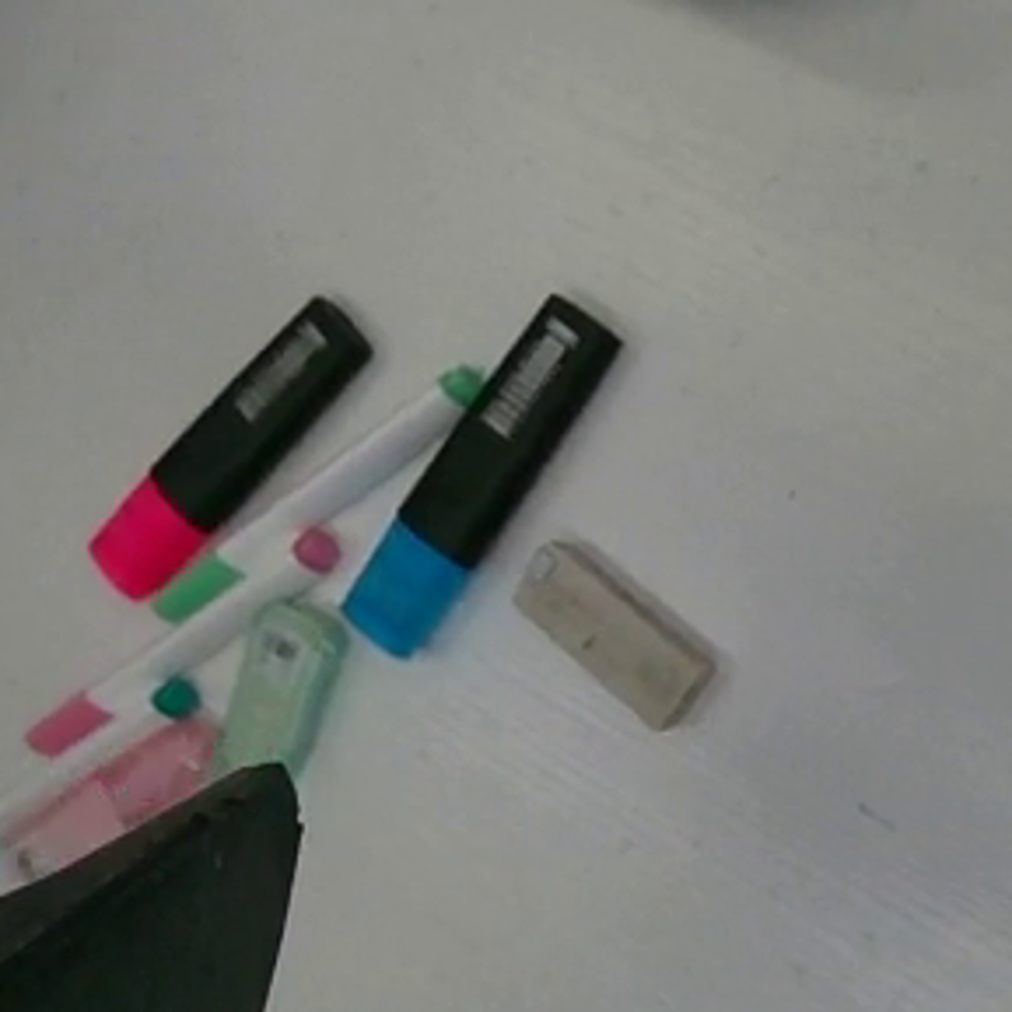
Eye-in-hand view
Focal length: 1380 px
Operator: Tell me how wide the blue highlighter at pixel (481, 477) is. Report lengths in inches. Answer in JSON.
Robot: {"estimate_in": 1.0}
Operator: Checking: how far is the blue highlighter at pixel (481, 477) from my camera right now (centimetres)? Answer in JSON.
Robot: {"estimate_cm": 35.8}
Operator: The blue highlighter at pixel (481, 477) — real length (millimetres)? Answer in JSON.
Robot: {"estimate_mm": 104}
